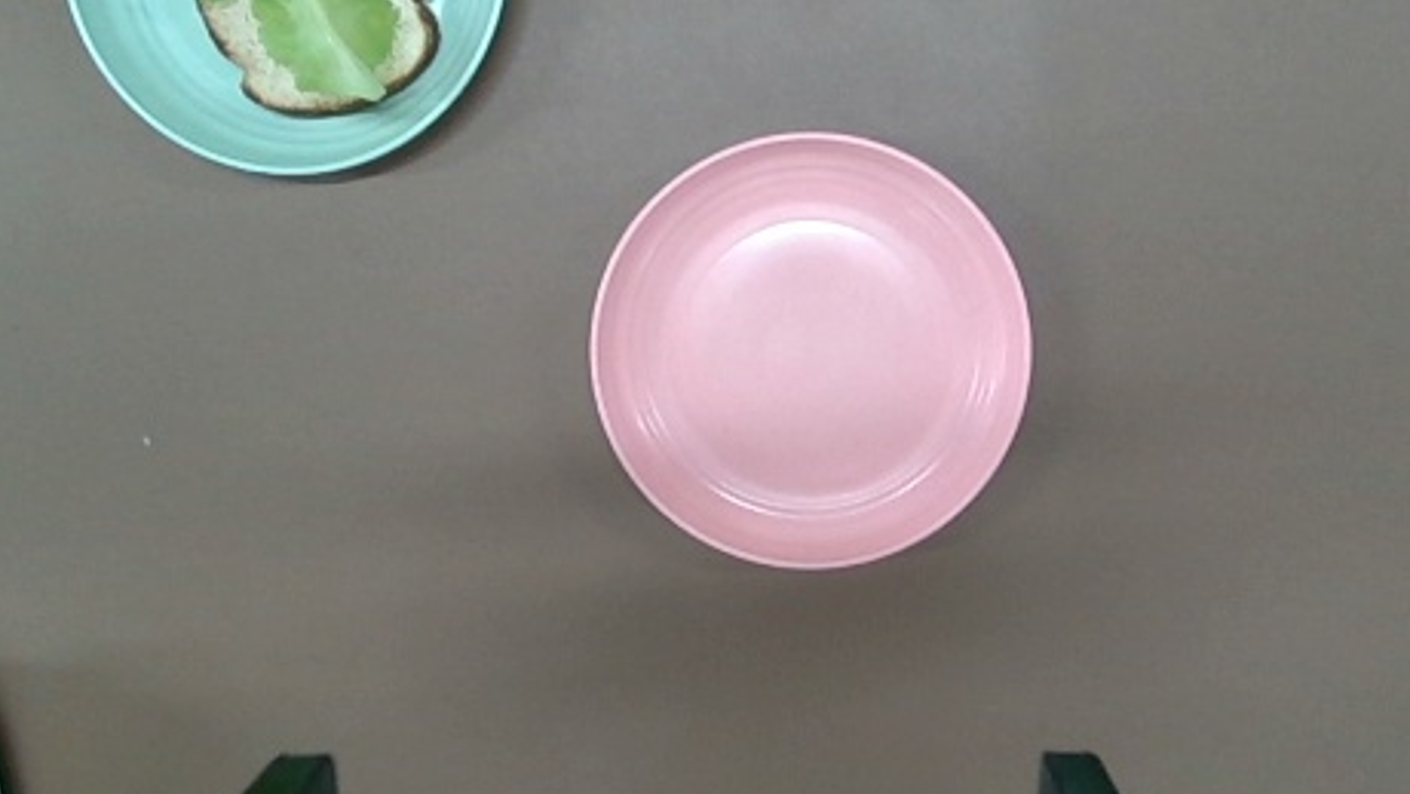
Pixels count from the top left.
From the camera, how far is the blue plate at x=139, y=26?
0.537 m
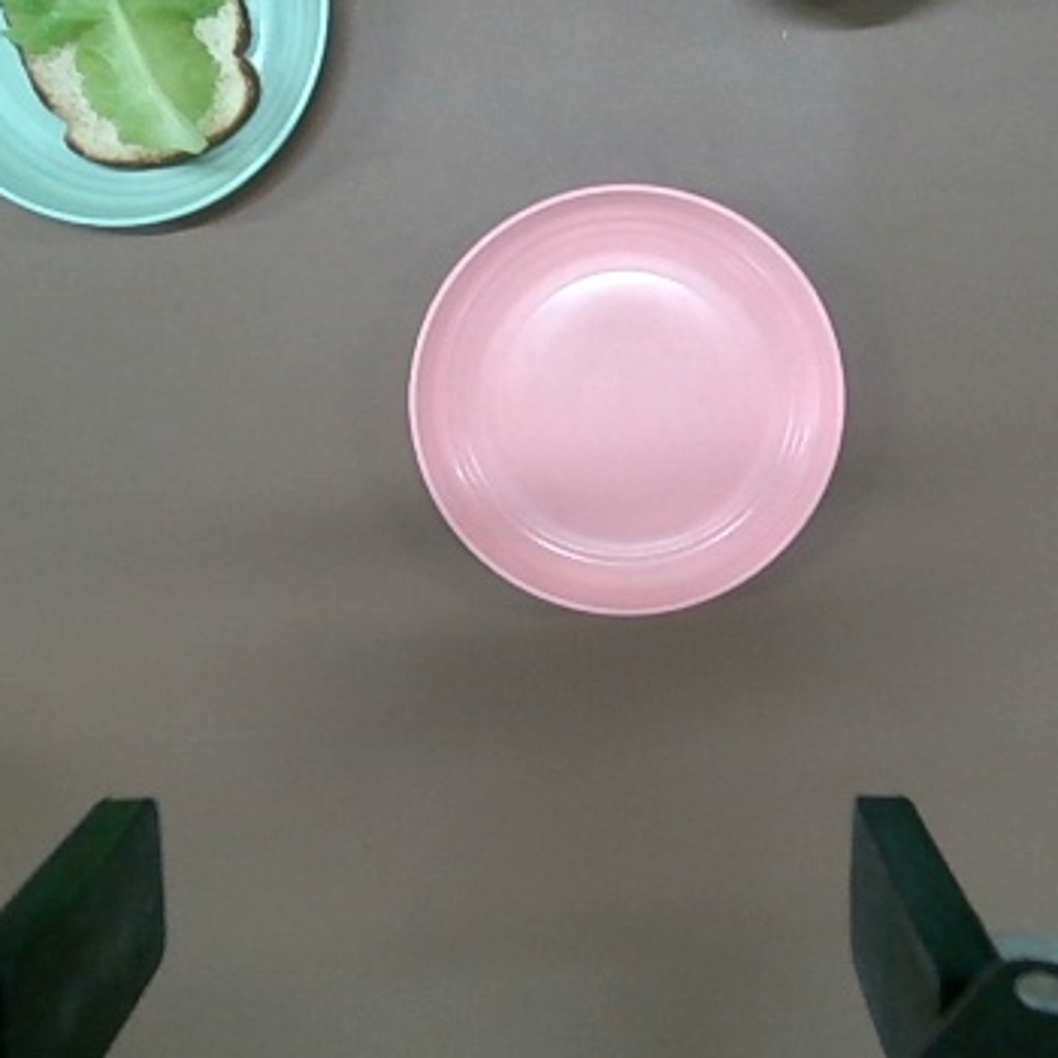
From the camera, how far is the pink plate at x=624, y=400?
0.554 m
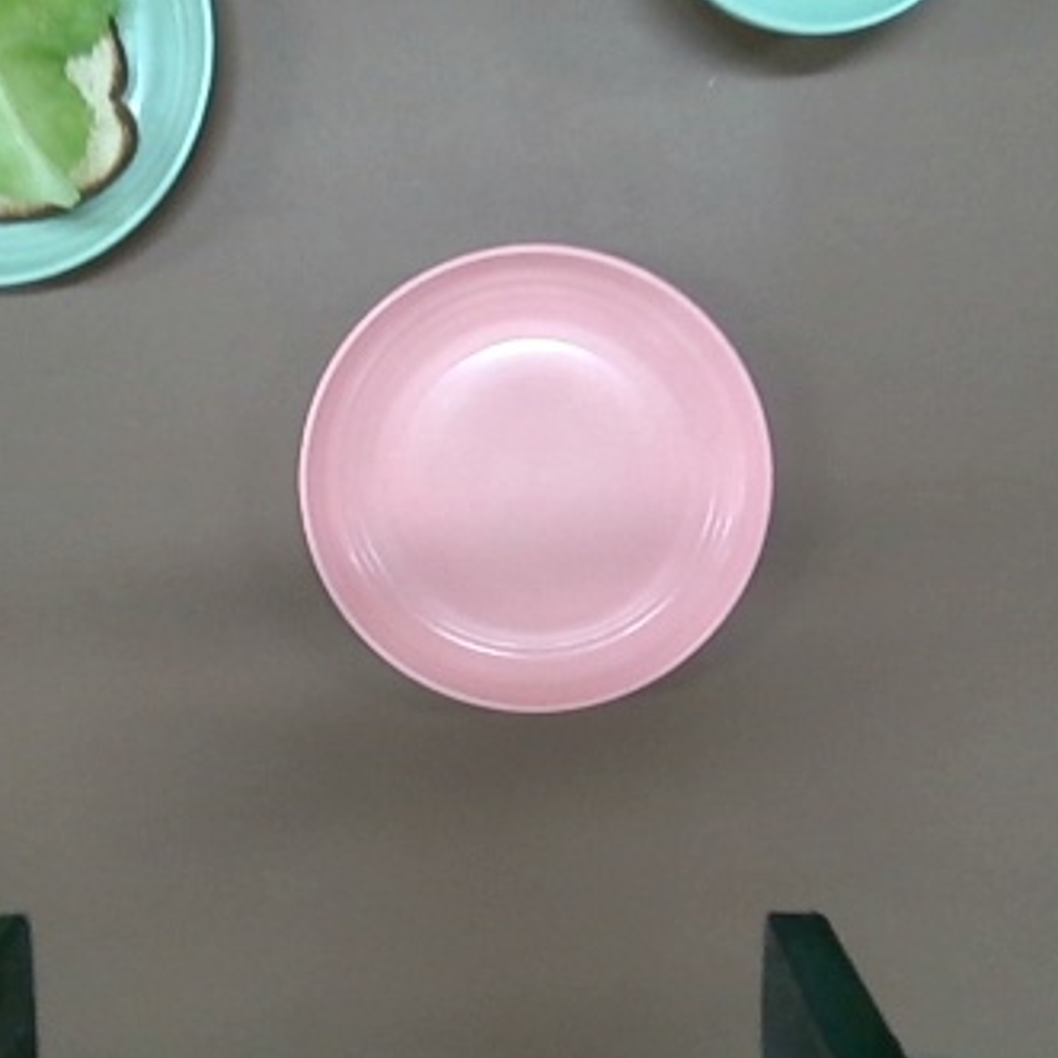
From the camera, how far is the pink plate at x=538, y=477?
0.540 m
